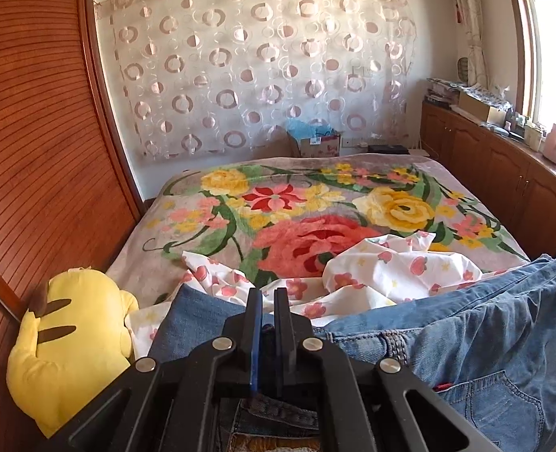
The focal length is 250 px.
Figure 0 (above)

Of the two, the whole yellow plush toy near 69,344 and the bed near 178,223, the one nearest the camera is the whole yellow plush toy.
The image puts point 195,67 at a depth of 1.4 m.
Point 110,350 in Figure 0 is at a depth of 0.3 m.
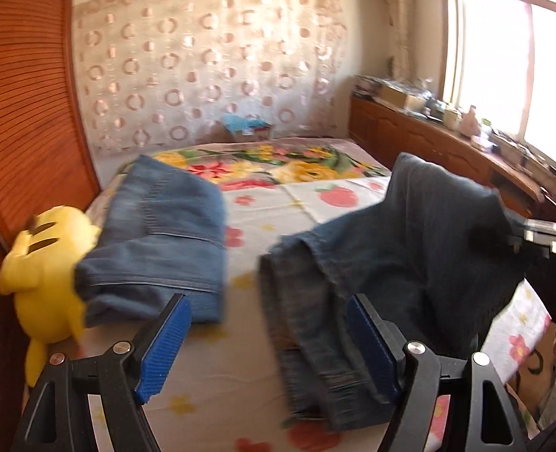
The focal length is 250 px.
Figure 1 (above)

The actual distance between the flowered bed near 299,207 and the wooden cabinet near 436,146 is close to 1.4 m.
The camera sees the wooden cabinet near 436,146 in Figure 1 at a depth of 1.3 m.
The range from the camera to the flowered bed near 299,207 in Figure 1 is 0.4 m.
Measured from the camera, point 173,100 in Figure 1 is 1.7 m away.
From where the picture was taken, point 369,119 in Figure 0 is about 1.7 m away.
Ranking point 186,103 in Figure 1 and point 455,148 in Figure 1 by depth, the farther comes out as point 186,103 in Figure 1.
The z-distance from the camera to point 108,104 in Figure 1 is 1.5 m.
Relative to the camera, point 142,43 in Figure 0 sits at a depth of 1.2 m.
